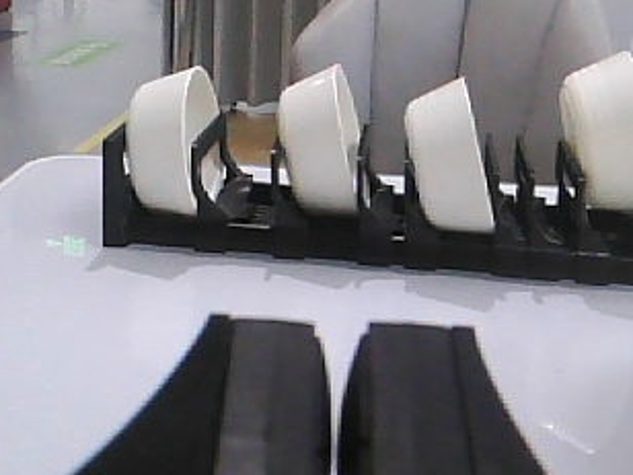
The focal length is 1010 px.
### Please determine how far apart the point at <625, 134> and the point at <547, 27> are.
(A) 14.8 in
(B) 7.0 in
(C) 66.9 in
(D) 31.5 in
(D)

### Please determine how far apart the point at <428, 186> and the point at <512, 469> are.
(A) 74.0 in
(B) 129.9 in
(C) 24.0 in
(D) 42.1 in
(C)

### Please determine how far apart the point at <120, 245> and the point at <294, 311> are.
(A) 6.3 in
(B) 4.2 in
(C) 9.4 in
(A)

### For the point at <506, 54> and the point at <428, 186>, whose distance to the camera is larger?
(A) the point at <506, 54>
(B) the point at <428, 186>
(A)

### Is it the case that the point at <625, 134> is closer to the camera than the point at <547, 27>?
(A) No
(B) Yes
(B)

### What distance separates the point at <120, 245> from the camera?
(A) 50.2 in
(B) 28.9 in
(B)

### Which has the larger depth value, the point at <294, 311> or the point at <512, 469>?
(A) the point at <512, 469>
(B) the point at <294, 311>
(B)

